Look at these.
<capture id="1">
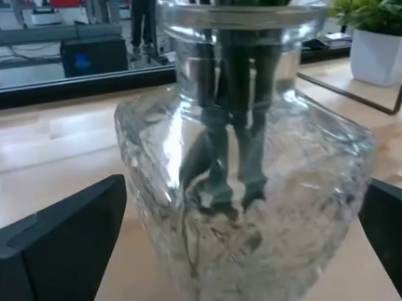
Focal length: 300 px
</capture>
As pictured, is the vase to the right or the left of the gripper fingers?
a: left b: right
b
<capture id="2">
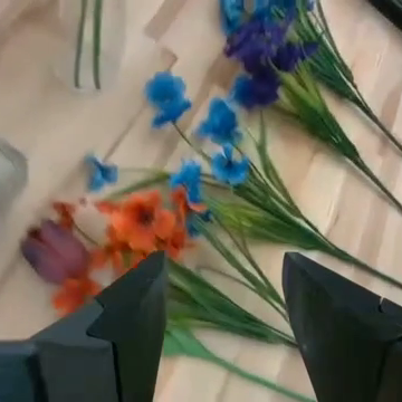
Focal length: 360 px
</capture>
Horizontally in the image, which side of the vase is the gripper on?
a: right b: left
a
